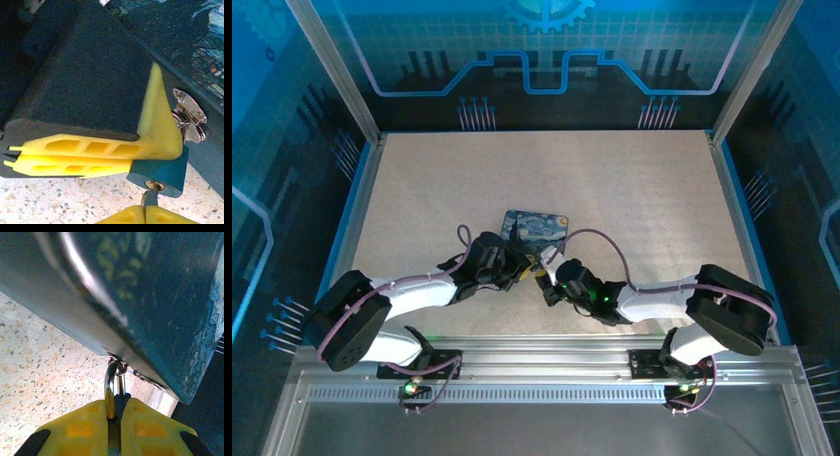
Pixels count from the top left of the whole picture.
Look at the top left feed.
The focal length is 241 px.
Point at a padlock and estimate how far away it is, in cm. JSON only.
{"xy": [159, 171], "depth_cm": 10.1}
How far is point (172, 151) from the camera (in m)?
0.099
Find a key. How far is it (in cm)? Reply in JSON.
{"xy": [148, 198], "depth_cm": 10.2}
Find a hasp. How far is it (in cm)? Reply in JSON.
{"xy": [189, 120], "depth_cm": 12.2}
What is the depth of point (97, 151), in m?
0.083
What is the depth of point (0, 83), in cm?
6.4
